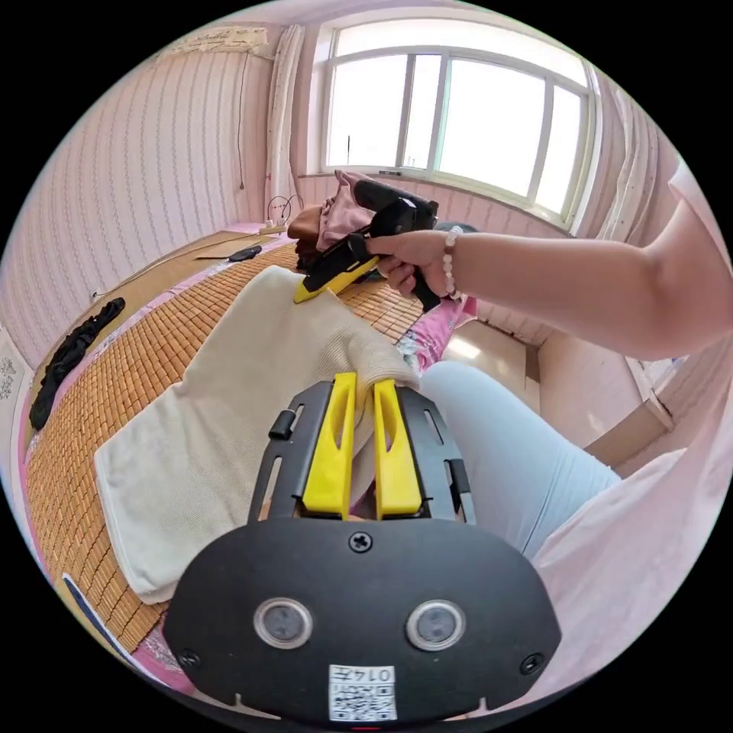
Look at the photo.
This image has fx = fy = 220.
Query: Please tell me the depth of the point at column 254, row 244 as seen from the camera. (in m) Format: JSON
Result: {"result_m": 1.22}
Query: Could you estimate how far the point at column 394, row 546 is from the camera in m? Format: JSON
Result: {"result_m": 0.05}
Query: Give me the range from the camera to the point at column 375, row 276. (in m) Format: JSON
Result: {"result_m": 0.81}
